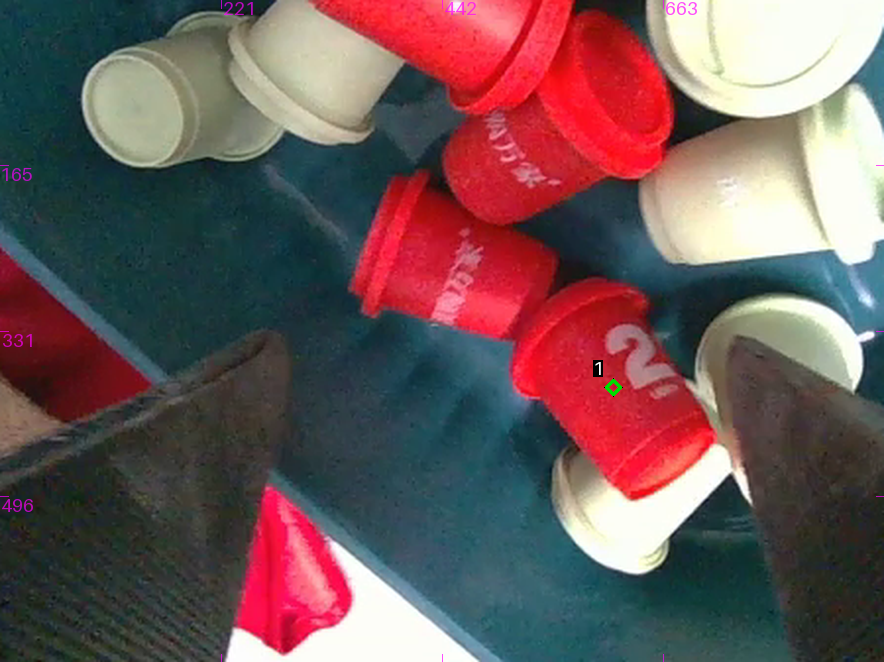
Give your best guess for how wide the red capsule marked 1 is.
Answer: 0.029 m
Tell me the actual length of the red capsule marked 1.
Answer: 0.047 m
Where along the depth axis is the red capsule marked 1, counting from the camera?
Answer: 0.163 m
